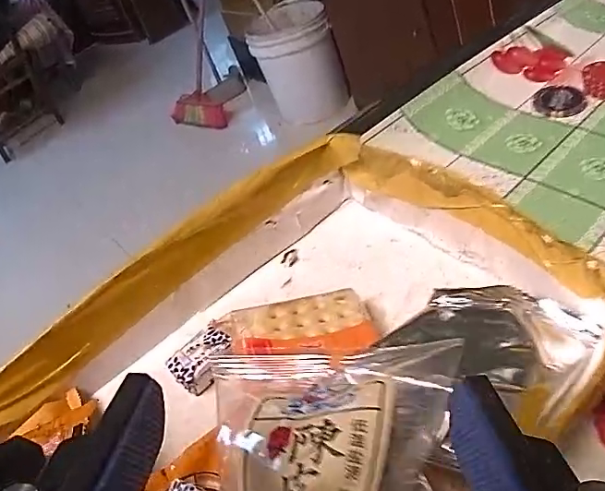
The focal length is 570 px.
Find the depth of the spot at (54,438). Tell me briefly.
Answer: Looks like 23 centimeters.
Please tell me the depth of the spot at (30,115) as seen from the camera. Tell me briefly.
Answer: Around 308 centimeters.
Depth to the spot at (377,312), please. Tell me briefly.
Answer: Looks like 26 centimeters.
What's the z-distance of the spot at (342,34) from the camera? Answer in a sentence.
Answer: I'd estimate 170 centimeters.
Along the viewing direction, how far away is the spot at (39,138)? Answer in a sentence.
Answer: It's roughly 295 centimeters from the lens.
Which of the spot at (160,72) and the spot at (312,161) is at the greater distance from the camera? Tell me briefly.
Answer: Looks like the spot at (160,72).
